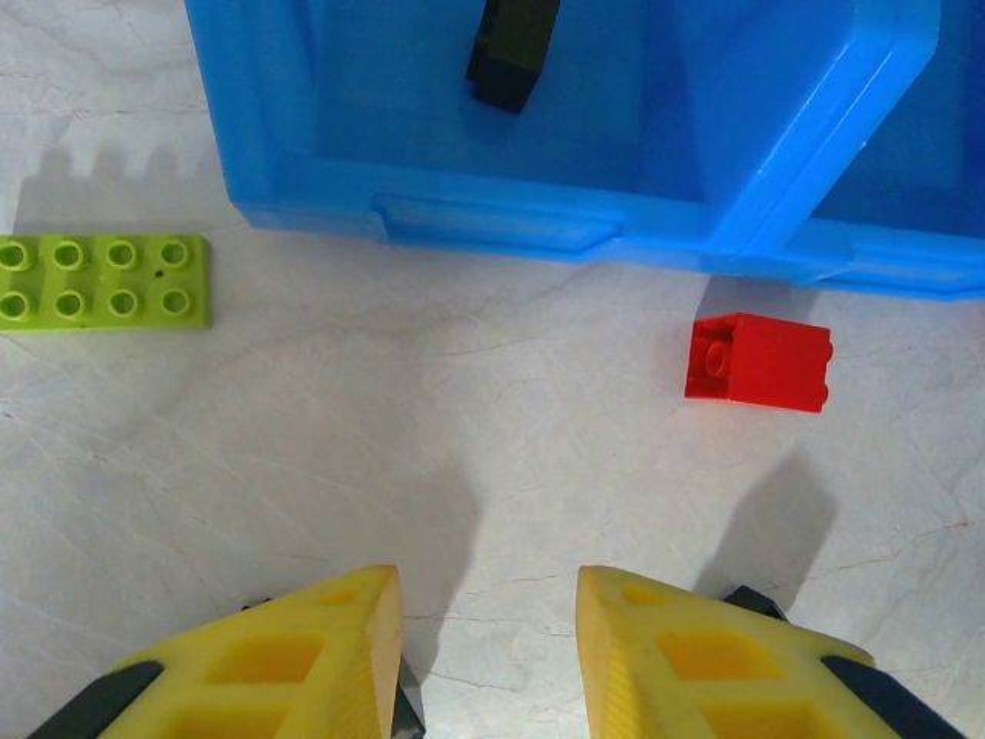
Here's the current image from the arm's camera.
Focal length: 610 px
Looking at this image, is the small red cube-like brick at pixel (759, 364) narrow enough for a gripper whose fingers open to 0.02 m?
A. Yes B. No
B
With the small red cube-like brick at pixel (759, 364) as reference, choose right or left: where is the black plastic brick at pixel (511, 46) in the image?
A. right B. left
B
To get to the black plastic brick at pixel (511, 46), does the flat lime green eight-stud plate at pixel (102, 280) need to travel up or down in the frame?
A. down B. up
B
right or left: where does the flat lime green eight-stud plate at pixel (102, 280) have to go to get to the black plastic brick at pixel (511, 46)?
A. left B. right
B
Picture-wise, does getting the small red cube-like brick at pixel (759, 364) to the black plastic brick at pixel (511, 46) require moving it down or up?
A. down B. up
B
